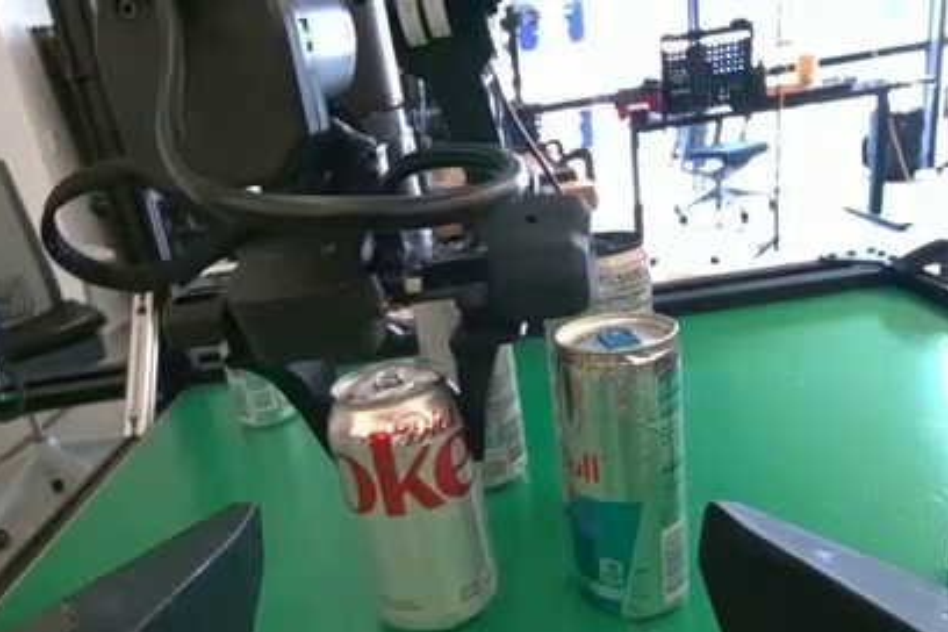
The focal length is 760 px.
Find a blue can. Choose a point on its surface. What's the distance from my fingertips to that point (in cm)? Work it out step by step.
Where the fingertips would meet: at (501, 545), depth: about 10.9 cm
Blue can: at (621, 465), depth: about 33.1 cm
Forward = object depth - fingertip depth = 33.1 - 10.9 = 22.2 cm
Right of the fingertips: about 7.4 cm
Down from the fingertips: about 0.3 cm
Straight-line distance = sqrt(forward^2 + right^2 + down^2) = sqrt(22.2^2 + 7.4^2 + 0.3^2) = 23.4 cm
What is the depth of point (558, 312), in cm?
29.3
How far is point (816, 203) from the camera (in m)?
3.50
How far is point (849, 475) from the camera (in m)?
0.45
